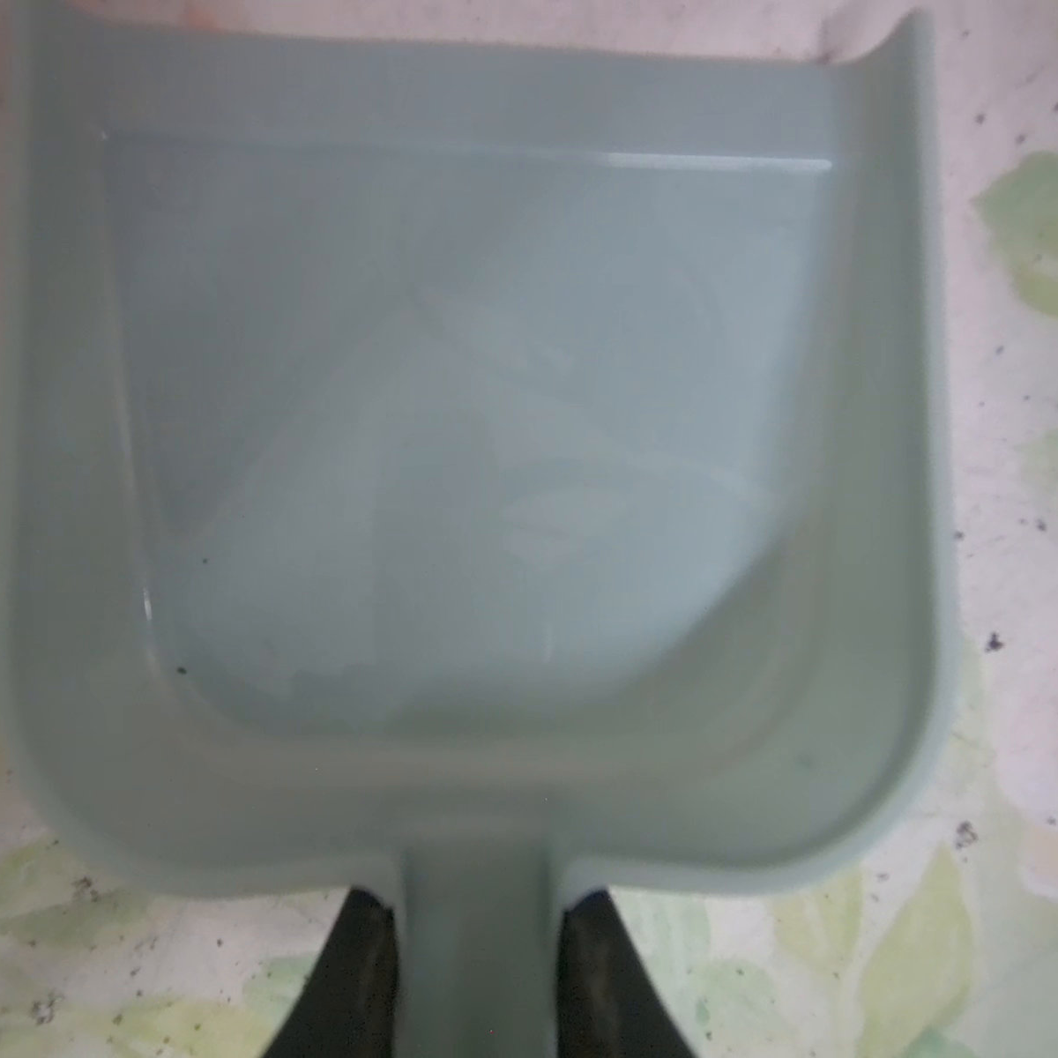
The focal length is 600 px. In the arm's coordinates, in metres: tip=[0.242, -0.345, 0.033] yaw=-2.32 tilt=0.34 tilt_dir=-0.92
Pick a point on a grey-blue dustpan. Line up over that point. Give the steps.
Grey-blue dustpan: at (458, 413)
Where the gripper would land: (474, 854)
Offset right in the image ≈ -0.002 m
Offset up in the image ≈ 0.065 m
Image right, in the arm's axes = (cos(yaw), sin(yaw)) = (cos(-2.32), sin(-2.32)) = (-0.681, -0.732)
Image up, in the arm's axes = (-sin(yaw), cos(yaw)) = (0.732, -0.681)
Move = offset right · image right + offset up · image up = -0.002 · (-0.681, -0.732) + 0.065 · (0.732, -0.681) = (0.049, -0.043) m
Target = tip + move = (0.242, -0.345) + (0.049, -0.043) = (0.291, -0.388) m
Length of the move = √(0.049² + (-0.043)²) = 0.065 m
Lined up to begin with (within 0.02 m)? 0.065 ≥ 0.02, so no
